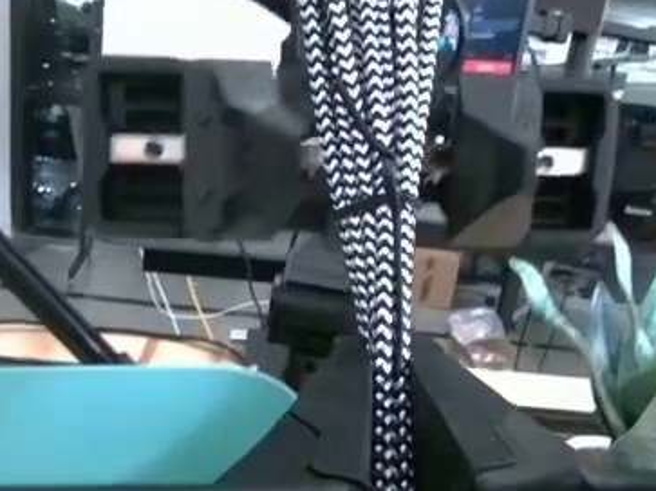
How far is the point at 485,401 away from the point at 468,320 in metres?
2.737

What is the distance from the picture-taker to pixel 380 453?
0.285 feet

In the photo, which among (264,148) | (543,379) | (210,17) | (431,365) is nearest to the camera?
(431,365)

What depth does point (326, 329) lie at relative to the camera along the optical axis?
0.469 metres

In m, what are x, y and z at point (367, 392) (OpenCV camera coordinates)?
(0.005, 0.020, 0.080)

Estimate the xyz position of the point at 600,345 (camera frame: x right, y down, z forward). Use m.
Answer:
(0.186, 0.069, 0.396)

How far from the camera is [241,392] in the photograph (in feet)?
1.191

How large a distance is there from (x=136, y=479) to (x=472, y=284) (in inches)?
126.78

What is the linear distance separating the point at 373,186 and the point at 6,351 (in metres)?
0.569

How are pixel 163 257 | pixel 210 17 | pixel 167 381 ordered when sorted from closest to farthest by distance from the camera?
pixel 167 381 < pixel 163 257 < pixel 210 17

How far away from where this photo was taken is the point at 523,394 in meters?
0.633

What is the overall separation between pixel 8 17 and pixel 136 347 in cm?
296.0

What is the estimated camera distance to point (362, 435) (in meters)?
0.067

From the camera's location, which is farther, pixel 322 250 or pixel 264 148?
pixel 322 250

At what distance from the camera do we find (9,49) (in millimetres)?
2940

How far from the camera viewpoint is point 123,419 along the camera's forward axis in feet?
1.157

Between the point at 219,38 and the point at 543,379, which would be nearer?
the point at 543,379

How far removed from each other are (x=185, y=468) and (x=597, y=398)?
0.272m

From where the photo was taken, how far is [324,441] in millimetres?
65

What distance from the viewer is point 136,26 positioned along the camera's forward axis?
2.650m

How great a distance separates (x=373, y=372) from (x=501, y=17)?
90.7 cm

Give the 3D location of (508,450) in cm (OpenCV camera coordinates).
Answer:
(2.0, 2.2, 6.3)
